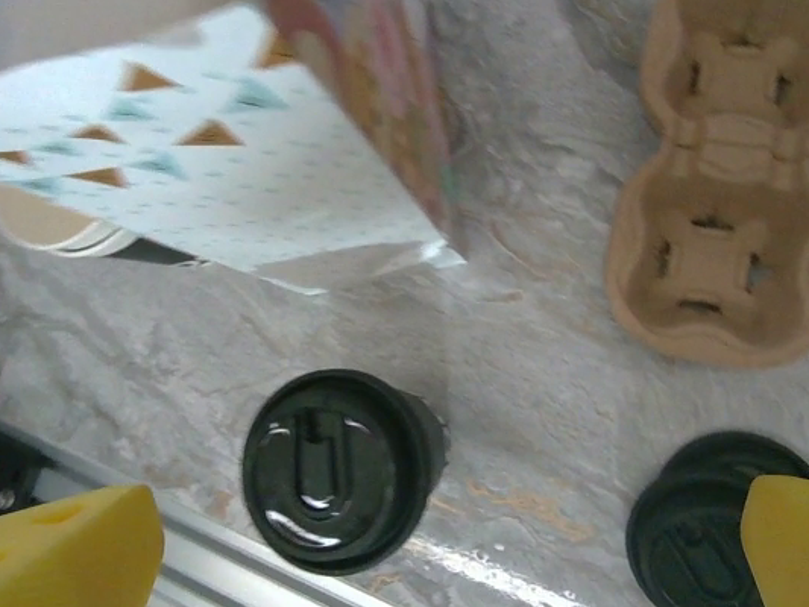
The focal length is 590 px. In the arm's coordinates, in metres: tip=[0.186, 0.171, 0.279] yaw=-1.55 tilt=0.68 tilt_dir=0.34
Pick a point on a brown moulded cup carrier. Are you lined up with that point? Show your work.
Brown moulded cup carrier: at (741, 149)
Where the gripper would land if lowered vertically: (565, 433)
Gap right in the picture ~ 0.098 m
Gap up in the picture ~ 0.137 m
Picture right, in the arm's axes = (cos(yaw), sin(yaw)) = (cos(-1.55), sin(-1.55)) = (0.021, -1.000)
Picture up, in the arm's axes = (-sin(yaw), cos(yaw)) = (1.000, 0.021)
Move = gap right * picture right + gap up * picture up = 0.098 * (0.021, -1.000) + 0.137 * (1.000, 0.021) = (0.139, -0.095) m
Goal = tip + move = (0.186, 0.171) + (0.139, -0.095) = (0.325, 0.076) m
Distance to move = sqrt(0.139**2 + (-0.095)**2) = 0.168 m
Lined up (within 0.02 m)? 0.168 >= 0.02, so no
